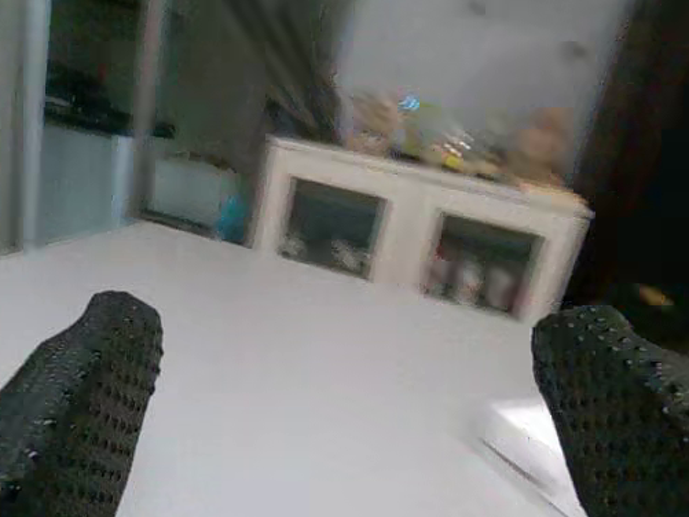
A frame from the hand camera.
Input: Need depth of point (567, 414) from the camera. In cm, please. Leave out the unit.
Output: 9.2
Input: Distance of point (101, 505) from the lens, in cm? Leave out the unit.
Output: 7.2
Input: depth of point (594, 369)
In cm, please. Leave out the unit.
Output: 8.5
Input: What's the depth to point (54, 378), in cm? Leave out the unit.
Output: 6.7
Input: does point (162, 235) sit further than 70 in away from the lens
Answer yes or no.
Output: No.
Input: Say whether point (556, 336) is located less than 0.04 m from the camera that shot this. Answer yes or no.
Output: No.
